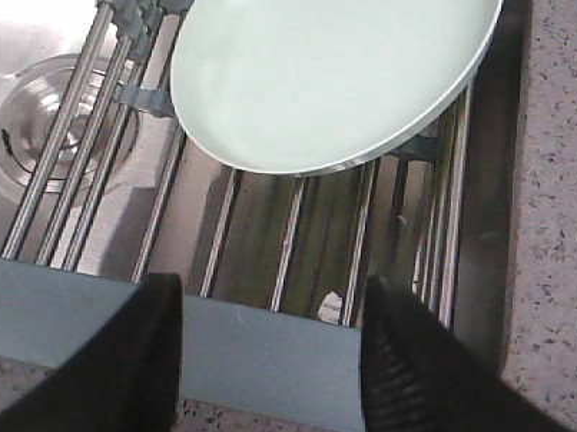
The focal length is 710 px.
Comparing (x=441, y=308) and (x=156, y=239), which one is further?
(x=156, y=239)

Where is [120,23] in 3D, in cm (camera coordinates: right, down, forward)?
(-8.9, -10.1, 36.3)

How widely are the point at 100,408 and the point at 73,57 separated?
1.682 ft

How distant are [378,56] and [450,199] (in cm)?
9.3

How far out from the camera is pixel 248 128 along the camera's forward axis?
0.351 m

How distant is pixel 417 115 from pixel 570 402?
12.3 centimetres

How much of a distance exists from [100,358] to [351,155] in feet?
0.699

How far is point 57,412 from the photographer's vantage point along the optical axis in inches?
3.00

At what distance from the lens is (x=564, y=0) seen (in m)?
0.297

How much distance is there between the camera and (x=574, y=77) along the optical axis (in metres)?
0.282

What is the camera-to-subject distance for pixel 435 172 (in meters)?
0.301

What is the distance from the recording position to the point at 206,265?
355 millimetres

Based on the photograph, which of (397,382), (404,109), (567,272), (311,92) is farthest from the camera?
(311,92)

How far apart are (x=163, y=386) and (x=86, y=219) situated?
0.818 feet

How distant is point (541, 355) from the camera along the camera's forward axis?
24.9 cm

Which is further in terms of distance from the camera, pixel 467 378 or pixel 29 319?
pixel 29 319

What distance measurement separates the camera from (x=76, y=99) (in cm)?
33.7

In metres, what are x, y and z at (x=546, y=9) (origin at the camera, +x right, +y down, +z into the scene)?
(0.109, -0.088, 0.296)

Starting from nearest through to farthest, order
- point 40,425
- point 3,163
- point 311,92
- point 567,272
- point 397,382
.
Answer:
point 40,425 → point 397,382 → point 567,272 → point 311,92 → point 3,163

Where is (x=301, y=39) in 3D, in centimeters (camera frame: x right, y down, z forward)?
(0.7, -9.4, 36.6)

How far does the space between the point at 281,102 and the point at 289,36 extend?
0.140ft

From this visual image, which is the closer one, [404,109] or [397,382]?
[397,382]

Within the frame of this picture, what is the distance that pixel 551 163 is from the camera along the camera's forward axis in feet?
0.888
